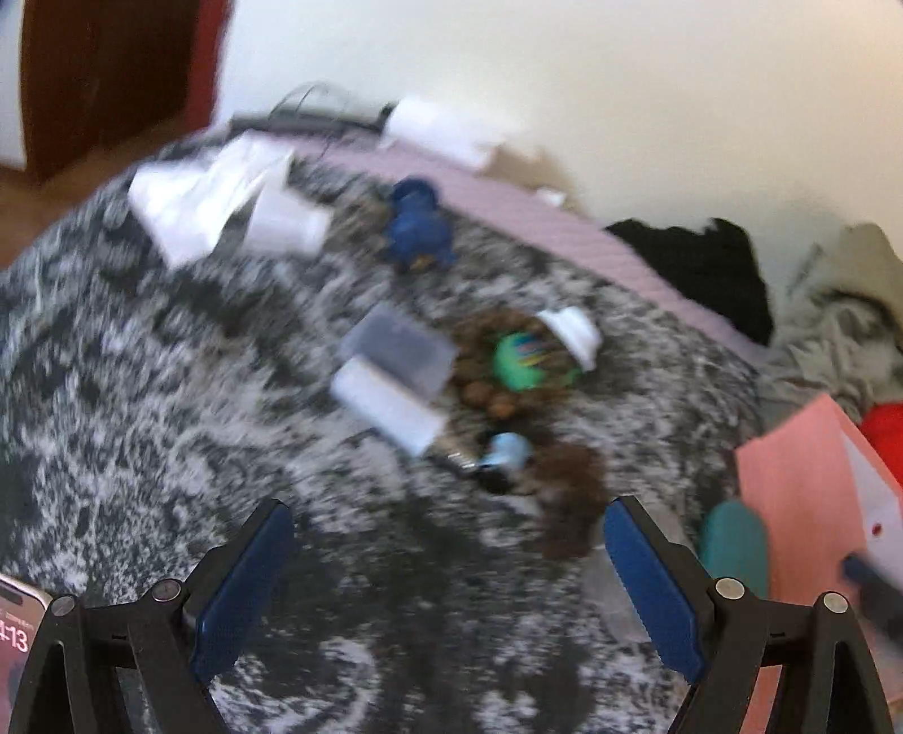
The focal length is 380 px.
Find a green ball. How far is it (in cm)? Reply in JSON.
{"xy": [527, 362], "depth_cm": 28.4}
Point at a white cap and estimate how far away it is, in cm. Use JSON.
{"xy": [572, 333], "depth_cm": 29.8}
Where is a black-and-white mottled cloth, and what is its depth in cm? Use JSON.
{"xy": [141, 367], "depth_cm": 19.5}
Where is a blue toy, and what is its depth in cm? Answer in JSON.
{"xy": [417, 226], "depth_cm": 31.8}
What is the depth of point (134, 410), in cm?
17.9
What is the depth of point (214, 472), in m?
0.183
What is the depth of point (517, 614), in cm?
19.6
